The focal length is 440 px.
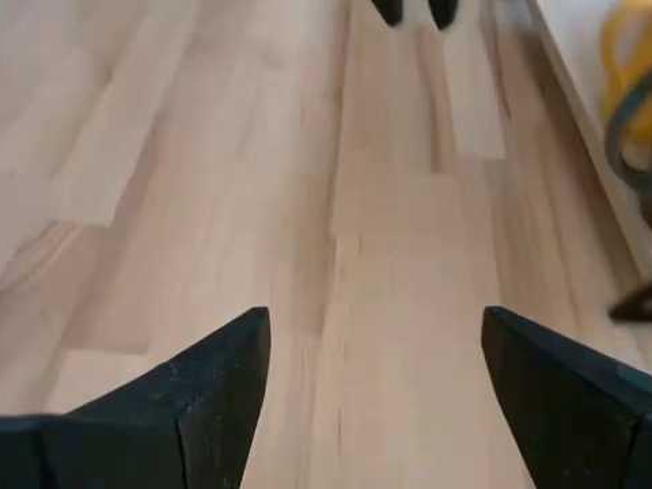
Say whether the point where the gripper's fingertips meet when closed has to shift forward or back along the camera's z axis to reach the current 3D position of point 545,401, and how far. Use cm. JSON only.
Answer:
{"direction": "back", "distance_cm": 3.0}

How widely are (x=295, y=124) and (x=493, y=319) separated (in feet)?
0.91

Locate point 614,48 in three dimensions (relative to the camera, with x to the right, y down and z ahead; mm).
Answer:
(184, -125, 273)

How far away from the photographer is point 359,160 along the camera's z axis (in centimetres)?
33.0

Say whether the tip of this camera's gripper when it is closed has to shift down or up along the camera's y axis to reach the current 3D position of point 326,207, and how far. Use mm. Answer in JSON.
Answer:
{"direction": "up", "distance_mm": 45}

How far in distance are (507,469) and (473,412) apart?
3.1 cm

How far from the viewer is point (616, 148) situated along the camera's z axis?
0.22 metres

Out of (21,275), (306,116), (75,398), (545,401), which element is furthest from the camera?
(306,116)

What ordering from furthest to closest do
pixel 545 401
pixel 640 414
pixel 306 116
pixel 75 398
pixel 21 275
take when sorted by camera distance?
1. pixel 306 116
2. pixel 21 275
3. pixel 75 398
4. pixel 545 401
5. pixel 640 414

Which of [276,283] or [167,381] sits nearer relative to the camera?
[167,381]

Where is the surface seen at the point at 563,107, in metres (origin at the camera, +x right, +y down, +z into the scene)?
(0.215, -0.124, 0.391)

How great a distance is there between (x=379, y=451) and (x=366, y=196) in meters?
0.17

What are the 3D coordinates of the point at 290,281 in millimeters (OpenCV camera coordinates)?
(-22, 23, 270)

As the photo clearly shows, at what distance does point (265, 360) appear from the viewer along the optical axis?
99 millimetres

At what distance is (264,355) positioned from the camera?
9.9 cm

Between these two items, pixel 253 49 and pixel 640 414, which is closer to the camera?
pixel 640 414

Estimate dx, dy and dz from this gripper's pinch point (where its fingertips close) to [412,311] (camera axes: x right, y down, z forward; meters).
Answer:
(0.038, 0.022, 0.159)

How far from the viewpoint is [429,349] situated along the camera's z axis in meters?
0.26

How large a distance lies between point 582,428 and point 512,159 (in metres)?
0.32

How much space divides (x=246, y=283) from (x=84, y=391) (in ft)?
0.33

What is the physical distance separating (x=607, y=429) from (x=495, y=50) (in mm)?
445

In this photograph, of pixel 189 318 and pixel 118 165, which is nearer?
pixel 189 318

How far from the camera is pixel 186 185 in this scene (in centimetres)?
30.2

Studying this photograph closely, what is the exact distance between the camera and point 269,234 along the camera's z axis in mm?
287

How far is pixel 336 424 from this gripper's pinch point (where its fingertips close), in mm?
141

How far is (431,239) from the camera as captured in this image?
298 millimetres

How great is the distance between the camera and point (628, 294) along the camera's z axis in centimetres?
28.8
